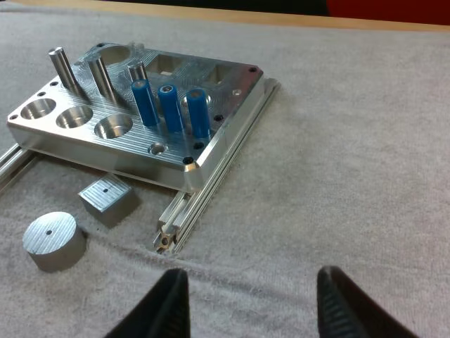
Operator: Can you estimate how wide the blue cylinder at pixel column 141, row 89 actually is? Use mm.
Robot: 17
